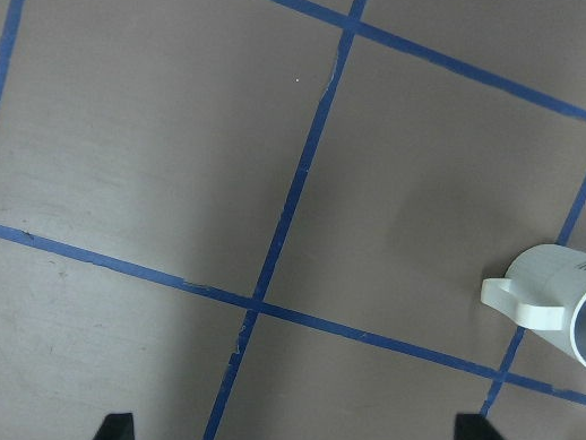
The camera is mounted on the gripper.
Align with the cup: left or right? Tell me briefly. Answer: In this image, the cup sits on the gripper's right.
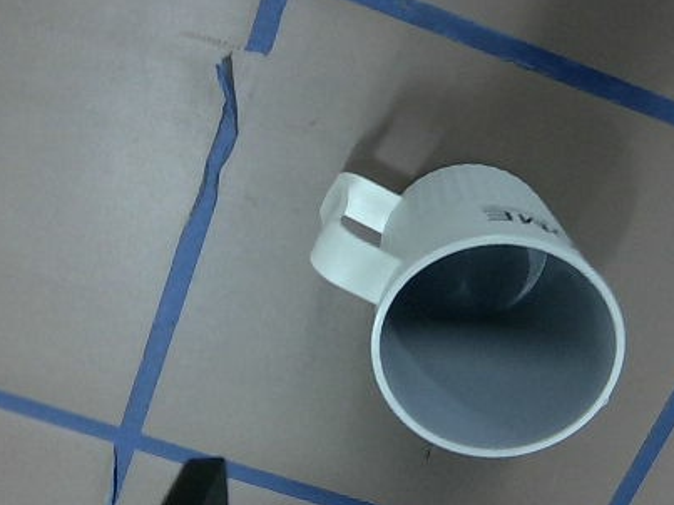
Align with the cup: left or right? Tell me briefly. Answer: In this image, the cup sits on the gripper's right.
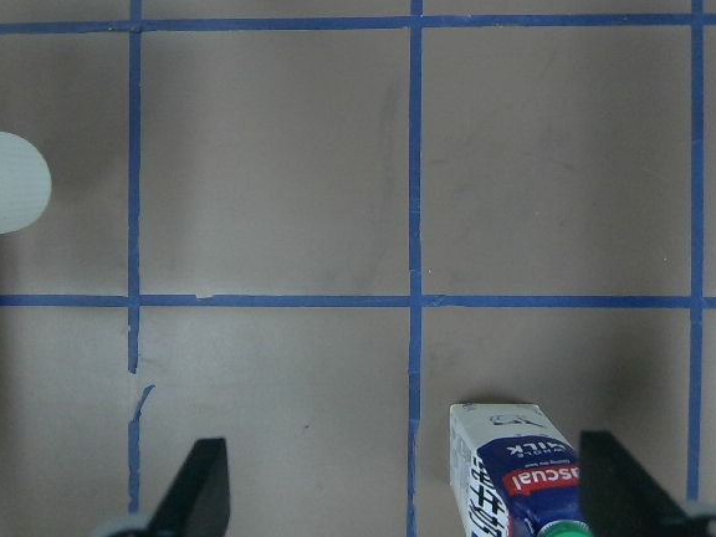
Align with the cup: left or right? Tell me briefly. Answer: In this image, the cup sits on the gripper's left.
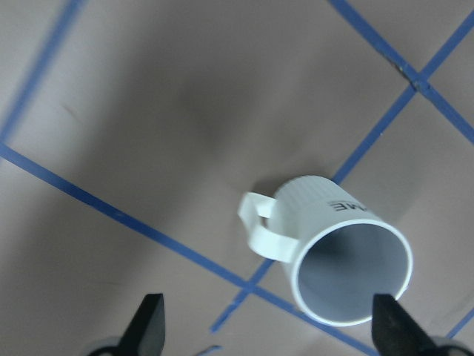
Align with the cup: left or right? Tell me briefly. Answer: In this image, the cup sits on the gripper's right.
